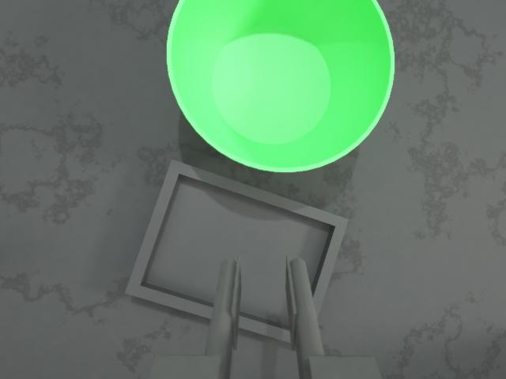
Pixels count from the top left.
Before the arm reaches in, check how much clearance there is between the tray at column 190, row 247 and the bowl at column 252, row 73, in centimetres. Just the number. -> 1.6
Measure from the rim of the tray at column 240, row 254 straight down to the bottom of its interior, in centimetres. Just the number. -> 0.8
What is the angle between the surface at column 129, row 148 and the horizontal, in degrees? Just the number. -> 0
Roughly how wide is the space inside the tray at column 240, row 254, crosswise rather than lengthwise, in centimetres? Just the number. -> 6.6
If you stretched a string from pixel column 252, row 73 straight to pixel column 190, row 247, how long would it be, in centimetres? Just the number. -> 11.1
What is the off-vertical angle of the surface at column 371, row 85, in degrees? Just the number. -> 19
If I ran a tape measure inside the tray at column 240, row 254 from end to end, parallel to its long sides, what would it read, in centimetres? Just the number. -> 9.6
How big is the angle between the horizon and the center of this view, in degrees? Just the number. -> 84
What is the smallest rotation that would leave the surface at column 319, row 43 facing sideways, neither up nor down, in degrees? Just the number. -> 40
